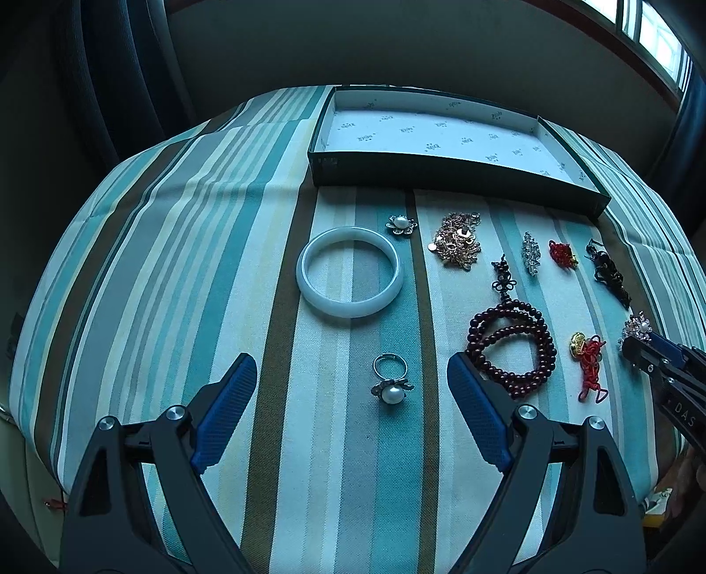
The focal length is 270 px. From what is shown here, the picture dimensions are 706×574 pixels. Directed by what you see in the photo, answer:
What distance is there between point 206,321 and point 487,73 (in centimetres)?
88.9

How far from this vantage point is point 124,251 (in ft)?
0.654

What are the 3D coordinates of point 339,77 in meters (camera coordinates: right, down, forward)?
(-0.035, -0.591, 0.607)

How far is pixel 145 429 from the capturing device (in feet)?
0.195

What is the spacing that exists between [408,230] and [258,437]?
0.170m

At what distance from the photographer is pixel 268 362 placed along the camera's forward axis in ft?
0.480

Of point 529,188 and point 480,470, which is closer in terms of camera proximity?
point 480,470

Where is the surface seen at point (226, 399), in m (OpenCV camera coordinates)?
(-0.044, 0.040, 0.082)

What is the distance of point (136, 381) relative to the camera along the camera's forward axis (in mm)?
133

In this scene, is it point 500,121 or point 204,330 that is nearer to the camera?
point 204,330

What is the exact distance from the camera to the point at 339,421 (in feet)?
0.421

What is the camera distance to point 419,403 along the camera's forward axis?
13.2cm

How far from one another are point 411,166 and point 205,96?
83.7 centimetres

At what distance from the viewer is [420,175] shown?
212 mm

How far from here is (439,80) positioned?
1.922 ft

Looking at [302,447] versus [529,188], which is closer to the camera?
[302,447]

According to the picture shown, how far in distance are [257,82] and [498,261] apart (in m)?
0.822

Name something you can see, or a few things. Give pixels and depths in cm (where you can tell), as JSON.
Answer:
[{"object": "dark shallow box", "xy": [449, 141], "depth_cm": 27.9}, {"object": "dark red bead bracelet", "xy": [512, 347]}, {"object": "white jade bangle", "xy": [350, 277]}, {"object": "small pearl flower", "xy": [400, 225], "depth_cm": 19.5}, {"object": "pearl ring", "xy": [389, 383]}, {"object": "silver brooch", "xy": [531, 252], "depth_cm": 17.7}]
